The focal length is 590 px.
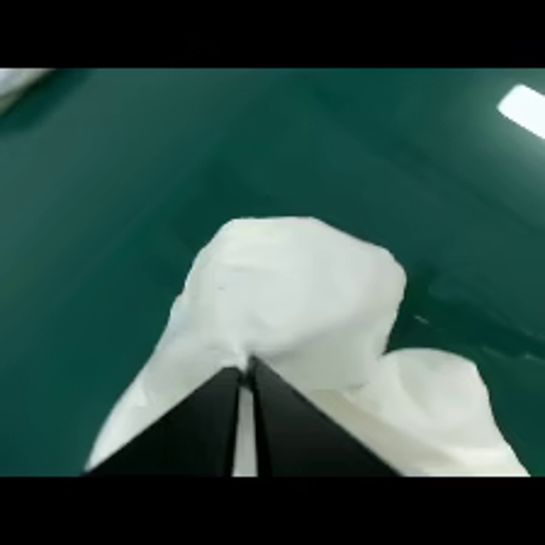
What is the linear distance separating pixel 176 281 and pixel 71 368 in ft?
0.378

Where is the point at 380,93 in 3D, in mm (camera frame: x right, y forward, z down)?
(115, 531, -171)

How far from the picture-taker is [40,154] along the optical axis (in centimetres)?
56.3

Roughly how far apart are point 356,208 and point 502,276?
0.129 metres

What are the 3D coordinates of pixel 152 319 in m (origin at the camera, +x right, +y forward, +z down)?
(-0.087, 0.499, 0.033)

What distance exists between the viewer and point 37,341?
50.8 centimetres

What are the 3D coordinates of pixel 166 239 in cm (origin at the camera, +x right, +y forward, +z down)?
(-7.8, 52.1, -3.8)

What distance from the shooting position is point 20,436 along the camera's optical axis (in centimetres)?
48.5

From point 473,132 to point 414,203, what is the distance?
8.3 centimetres

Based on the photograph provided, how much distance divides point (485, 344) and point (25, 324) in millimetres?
383

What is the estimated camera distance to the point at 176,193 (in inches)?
20.99

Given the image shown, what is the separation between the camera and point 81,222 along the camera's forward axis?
538 millimetres

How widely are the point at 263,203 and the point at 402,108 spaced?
151 millimetres

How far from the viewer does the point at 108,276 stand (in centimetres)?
51.8

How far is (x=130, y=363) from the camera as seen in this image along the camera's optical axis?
0.489 metres

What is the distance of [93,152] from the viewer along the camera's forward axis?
0.557 m

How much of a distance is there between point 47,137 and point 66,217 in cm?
9.0

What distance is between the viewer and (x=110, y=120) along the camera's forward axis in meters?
0.564
